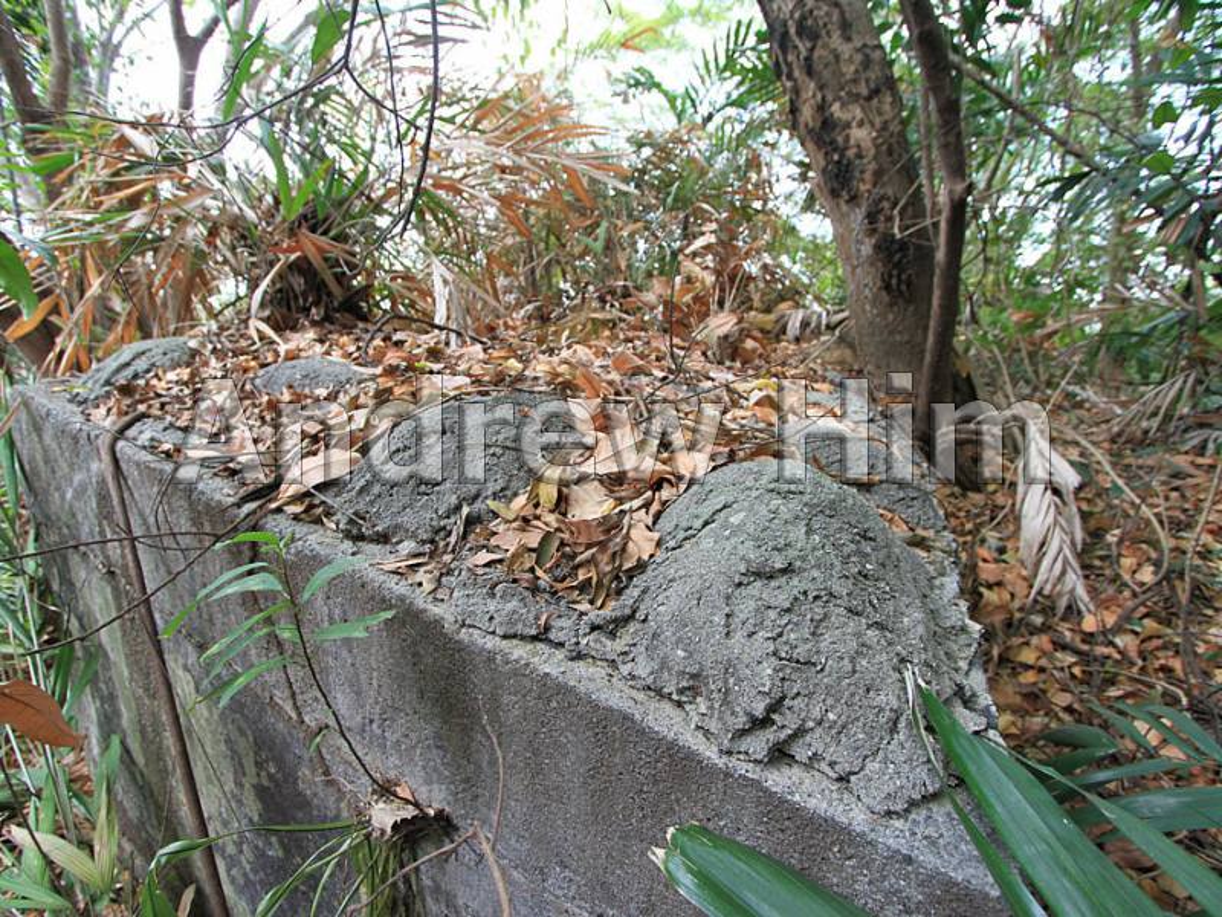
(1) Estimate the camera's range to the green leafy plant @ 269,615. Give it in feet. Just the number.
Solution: 3.9
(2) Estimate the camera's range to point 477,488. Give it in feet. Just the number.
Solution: 4.3
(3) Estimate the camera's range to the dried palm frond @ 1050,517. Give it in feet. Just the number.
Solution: 5.6
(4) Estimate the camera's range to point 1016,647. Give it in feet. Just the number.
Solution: 5.5
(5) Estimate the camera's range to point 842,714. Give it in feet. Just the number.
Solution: 3.0
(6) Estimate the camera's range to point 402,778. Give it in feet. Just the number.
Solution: 4.0
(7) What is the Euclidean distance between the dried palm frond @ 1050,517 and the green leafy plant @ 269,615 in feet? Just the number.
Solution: 4.8
